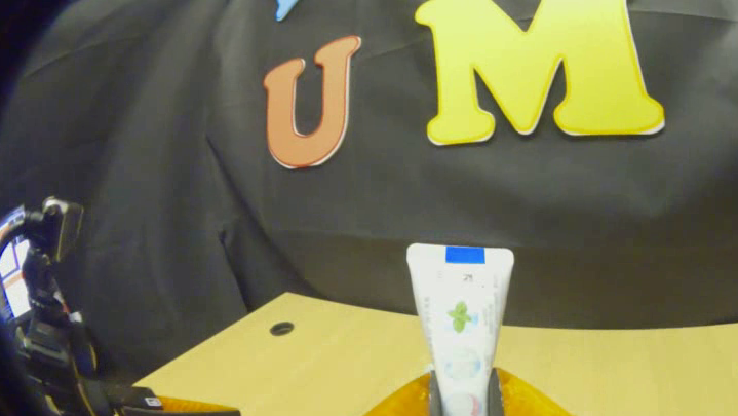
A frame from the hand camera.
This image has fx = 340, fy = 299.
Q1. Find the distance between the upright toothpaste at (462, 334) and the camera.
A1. 11.9 centimetres.

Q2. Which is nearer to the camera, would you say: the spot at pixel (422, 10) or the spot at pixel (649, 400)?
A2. The spot at pixel (649, 400).

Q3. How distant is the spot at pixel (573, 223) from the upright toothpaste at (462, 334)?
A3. 33.5 centimetres.

